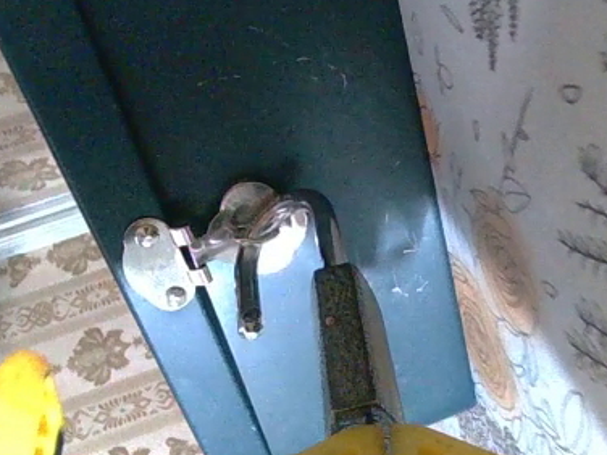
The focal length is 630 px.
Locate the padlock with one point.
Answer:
(344, 318)

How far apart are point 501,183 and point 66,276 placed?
779 millimetres

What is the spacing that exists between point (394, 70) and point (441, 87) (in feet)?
0.055

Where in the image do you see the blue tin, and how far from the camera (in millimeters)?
(215, 28), 122 millimeters

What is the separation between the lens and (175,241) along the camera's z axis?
0.444 feet

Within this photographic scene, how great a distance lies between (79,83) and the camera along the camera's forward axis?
0.402 feet

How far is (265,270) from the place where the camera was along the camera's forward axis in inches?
5.50

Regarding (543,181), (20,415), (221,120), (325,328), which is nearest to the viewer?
(543,181)

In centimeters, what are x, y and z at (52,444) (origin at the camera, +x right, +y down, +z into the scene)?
(-10.5, 9.1, 27.9)

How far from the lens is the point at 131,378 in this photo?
2.479 feet

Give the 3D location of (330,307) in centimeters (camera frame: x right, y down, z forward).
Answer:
(0.5, 1.4, 11.3)

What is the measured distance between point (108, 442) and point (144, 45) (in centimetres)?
69.4

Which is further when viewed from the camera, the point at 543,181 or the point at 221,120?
the point at 221,120

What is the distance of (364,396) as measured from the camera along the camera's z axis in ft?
0.320

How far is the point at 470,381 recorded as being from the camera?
0.177 meters

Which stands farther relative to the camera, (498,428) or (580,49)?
(498,428)

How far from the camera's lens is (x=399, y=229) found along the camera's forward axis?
0.149 metres

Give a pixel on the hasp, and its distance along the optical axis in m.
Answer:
(183, 257), 0.137 m

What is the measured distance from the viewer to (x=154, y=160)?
13.2 centimetres

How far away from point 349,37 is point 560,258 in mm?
64
